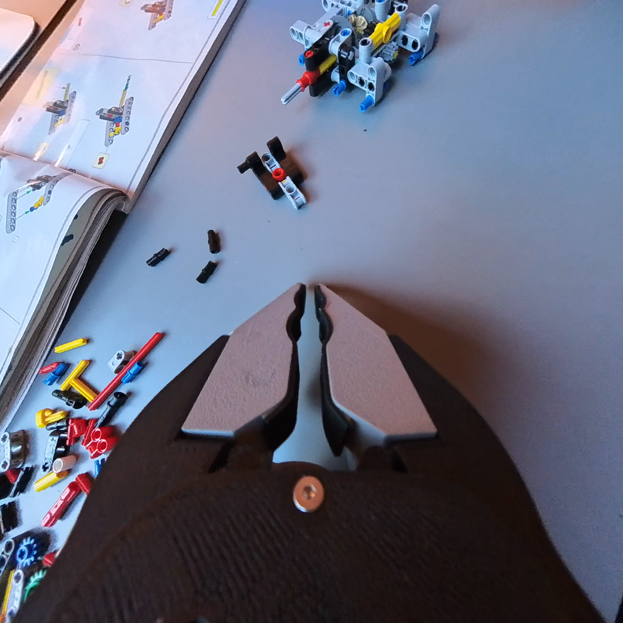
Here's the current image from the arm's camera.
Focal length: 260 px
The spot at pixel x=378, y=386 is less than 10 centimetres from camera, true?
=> Yes.
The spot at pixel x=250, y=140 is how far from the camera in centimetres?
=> The spot at pixel x=250, y=140 sits about 19.3 centimetres away.
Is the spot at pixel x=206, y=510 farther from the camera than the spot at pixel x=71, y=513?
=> No.
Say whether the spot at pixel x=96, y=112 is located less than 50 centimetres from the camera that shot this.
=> Yes.
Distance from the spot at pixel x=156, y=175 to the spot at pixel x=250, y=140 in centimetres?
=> Somewhere around 7.9 centimetres.
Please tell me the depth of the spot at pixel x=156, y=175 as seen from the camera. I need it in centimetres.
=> 20.5 centimetres, roughly.
